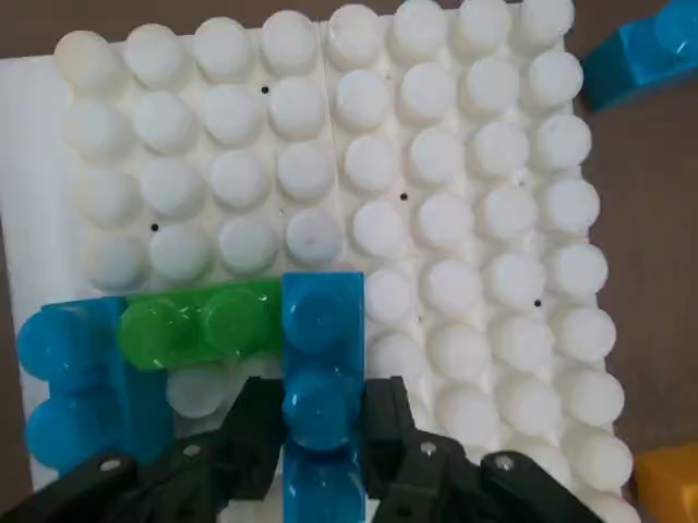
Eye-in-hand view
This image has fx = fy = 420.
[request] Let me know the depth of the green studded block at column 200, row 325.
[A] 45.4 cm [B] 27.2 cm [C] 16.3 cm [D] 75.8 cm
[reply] [C]
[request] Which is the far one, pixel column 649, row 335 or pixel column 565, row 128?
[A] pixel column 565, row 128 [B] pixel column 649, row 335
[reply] [B]
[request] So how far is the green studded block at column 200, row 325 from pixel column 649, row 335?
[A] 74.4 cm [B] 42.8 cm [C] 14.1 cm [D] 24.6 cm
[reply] [D]
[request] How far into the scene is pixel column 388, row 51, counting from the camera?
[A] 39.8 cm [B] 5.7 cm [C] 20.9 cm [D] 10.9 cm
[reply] [C]
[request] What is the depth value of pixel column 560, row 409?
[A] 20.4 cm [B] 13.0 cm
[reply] [A]
